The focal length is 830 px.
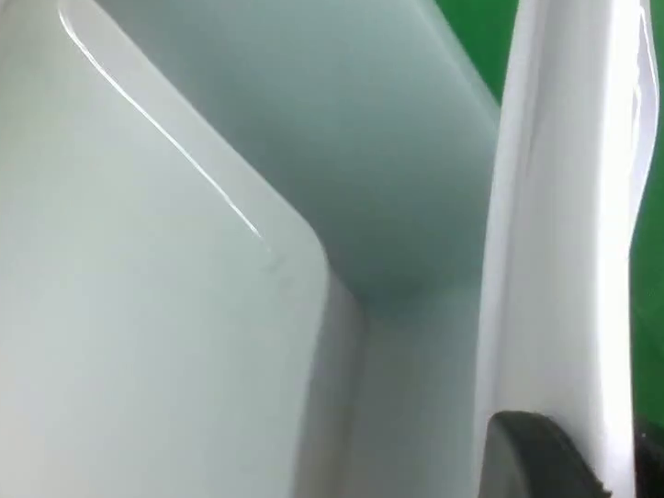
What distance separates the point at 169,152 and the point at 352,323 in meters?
0.20

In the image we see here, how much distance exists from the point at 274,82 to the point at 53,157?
0.444 feet

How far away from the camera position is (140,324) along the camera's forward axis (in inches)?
14.97

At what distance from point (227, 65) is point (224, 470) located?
0.21m

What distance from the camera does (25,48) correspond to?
0.35 m

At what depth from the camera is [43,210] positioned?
1.137ft

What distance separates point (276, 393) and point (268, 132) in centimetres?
14.8

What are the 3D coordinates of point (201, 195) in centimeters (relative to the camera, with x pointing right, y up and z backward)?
(-6.9, 2.8, -43.3)

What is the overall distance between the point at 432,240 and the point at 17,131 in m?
0.26

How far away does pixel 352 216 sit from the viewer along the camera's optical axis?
512mm

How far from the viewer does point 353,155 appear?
1.554 feet

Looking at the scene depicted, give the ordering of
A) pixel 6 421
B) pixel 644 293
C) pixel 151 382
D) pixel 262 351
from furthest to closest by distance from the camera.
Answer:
pixel 644 293, pixel 262 351, pixel 151 382, pixel 6 421

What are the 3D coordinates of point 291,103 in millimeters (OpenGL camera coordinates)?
(-22, 79, -453)

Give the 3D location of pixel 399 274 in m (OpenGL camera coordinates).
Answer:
(0.044, -0.016, -0.544)

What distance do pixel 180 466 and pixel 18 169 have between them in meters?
0.15

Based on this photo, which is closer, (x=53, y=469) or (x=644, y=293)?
(x=53, y=469)

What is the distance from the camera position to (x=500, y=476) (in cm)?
11.4

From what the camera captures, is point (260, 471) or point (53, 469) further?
point (260, 471)

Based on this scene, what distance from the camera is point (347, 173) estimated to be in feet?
1.59

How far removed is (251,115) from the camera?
46.6 centimetres

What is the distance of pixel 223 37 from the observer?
0.43 m

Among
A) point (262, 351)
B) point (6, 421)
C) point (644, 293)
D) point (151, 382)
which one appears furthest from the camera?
point (644, 293)

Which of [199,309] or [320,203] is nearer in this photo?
[199,309]
